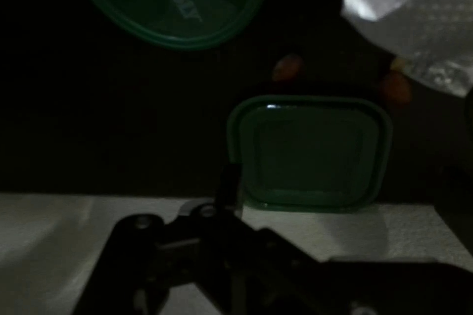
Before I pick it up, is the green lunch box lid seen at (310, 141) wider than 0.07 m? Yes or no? yes
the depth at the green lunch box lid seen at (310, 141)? around 0.21 m
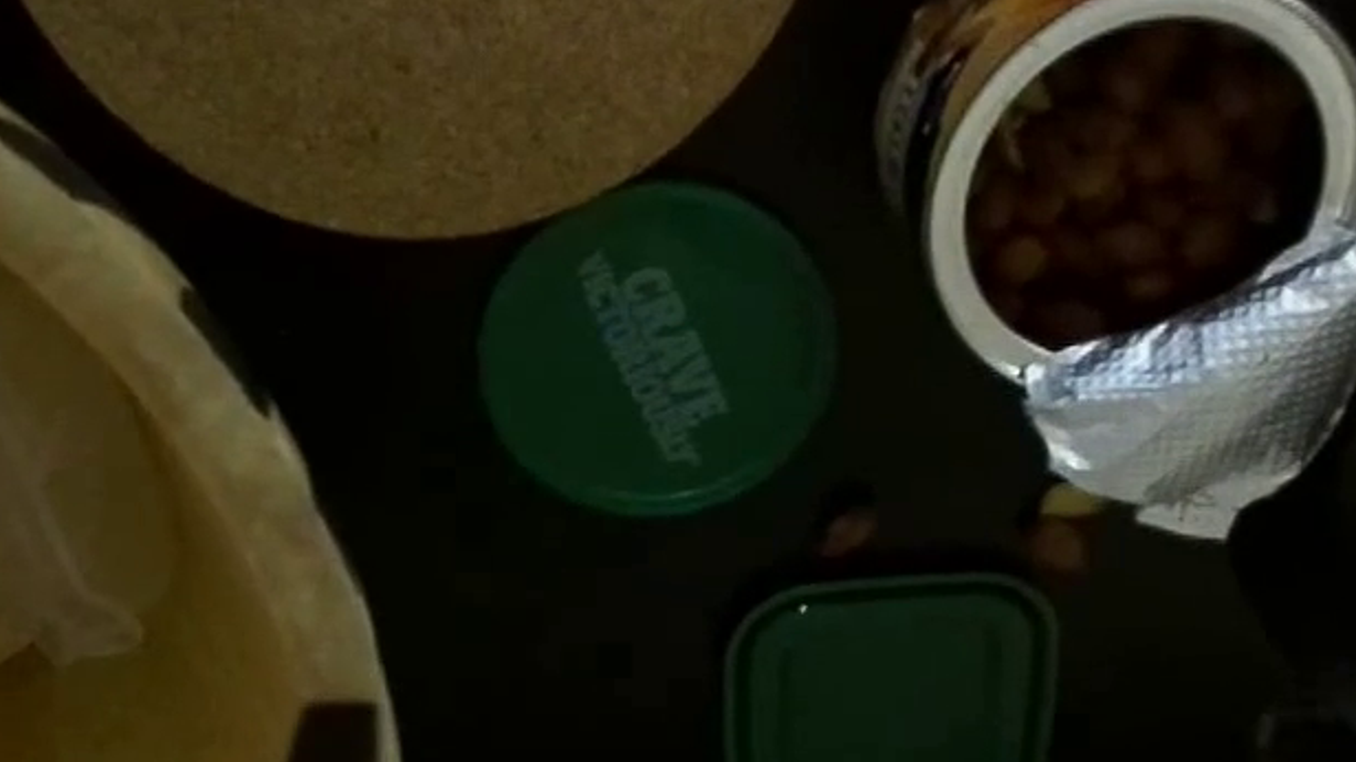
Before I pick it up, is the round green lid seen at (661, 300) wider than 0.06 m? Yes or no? yes
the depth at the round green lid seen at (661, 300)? around 0.39 m
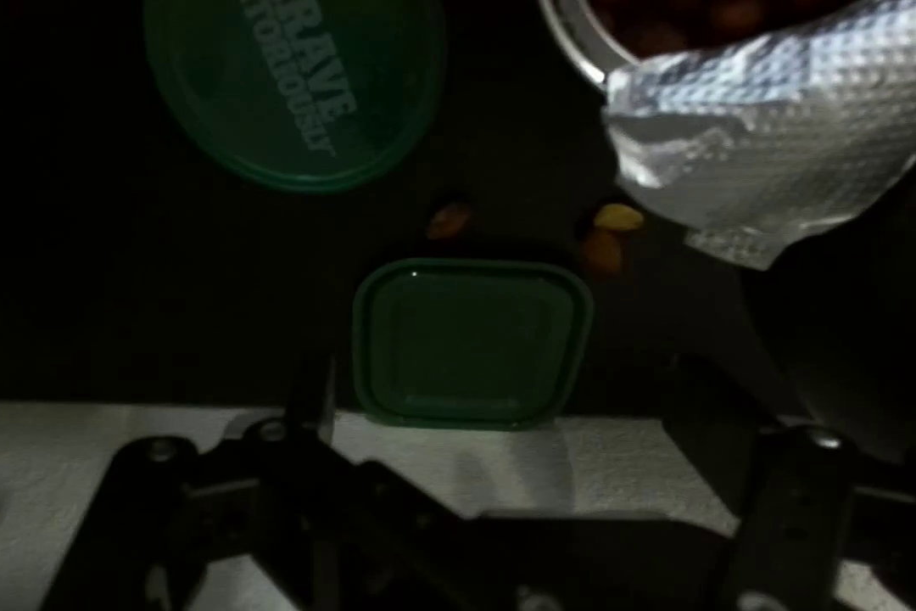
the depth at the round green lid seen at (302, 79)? around 0.19 m
